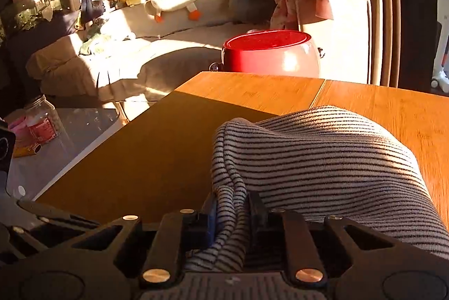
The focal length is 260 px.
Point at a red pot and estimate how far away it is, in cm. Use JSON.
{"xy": [271, 52], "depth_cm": 52.7}
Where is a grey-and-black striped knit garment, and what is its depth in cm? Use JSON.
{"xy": [334, 153], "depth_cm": 13.8}
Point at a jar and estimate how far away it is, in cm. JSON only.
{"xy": [42, 121], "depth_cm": 65.9}
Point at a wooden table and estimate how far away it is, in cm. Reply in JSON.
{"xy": [161, 153], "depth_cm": 32.1}
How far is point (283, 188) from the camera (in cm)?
13.6
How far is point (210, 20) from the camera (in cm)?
148.6
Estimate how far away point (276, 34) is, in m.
0.659
